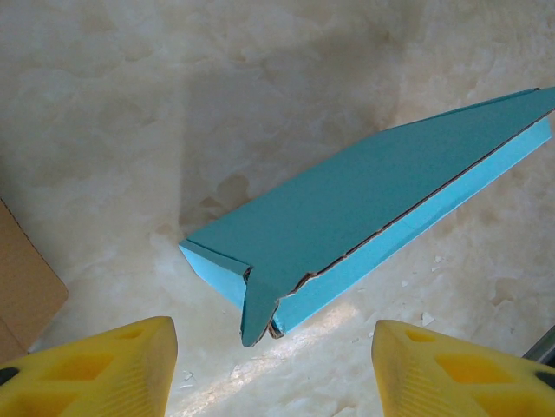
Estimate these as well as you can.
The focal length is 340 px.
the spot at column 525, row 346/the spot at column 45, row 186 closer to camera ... spot at column 45, row 186
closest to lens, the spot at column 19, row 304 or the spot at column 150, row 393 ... spot at column 150, row 393
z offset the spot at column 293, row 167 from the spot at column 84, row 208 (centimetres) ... 5.8
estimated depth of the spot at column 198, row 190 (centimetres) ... 24.6
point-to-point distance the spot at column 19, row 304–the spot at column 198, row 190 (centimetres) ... 12.5
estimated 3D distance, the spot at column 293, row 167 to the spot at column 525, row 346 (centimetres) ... 32.2
